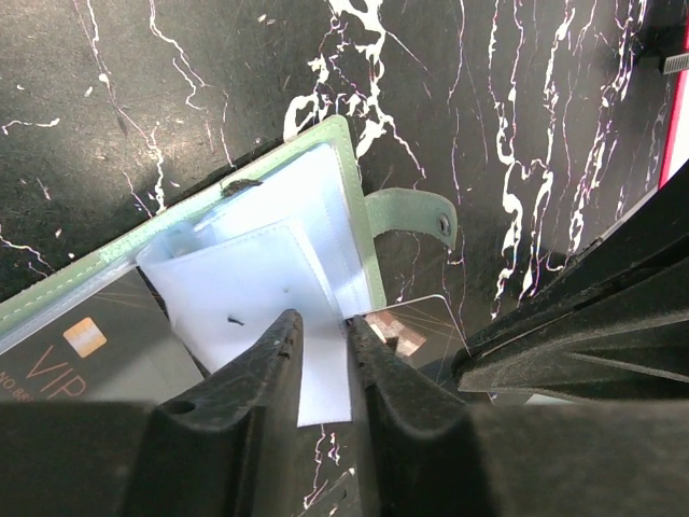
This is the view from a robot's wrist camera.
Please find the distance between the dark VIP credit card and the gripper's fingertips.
6.7 cm

